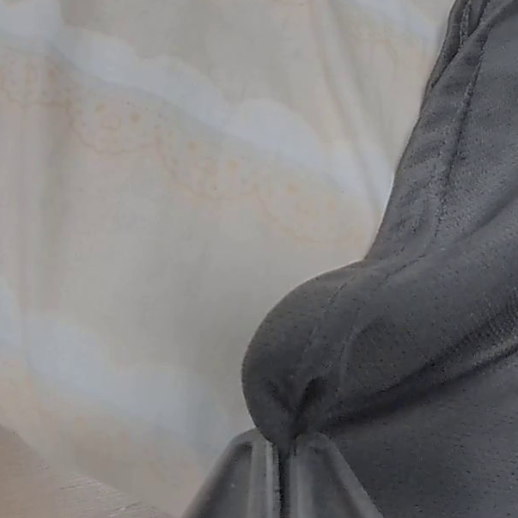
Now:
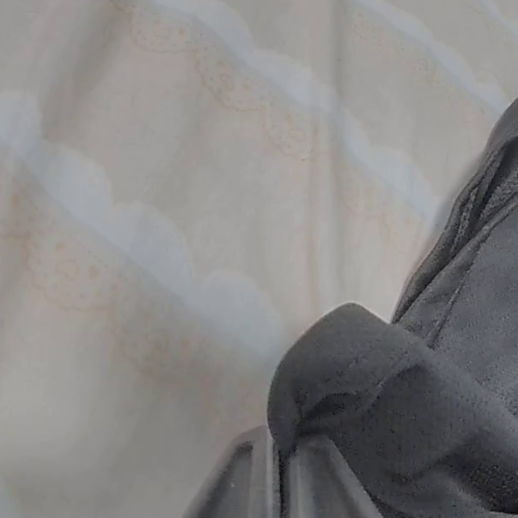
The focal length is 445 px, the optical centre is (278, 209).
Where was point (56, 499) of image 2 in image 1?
[139, 332]
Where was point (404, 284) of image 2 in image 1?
[420, 93]
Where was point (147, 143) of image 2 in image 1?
[158, 13]
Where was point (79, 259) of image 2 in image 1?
[119, 112]
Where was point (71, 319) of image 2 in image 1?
[123, 163]
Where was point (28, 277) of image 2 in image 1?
[76, 136]
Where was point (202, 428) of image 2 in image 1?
[265, 237]
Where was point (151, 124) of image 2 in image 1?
out of view
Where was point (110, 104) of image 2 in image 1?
out of view
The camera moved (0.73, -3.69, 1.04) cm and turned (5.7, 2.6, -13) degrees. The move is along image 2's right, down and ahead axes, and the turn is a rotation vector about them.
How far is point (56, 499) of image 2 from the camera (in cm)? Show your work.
In image 1: (139, 332)
Lens distortion: too large to triangulate
Estimated depth ≈ 8.5 cm
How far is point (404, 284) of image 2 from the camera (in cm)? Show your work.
In image 1: (420, 93)
Lens distortion: too large to triangulate
Estimated depth ≈ 13.8 cm
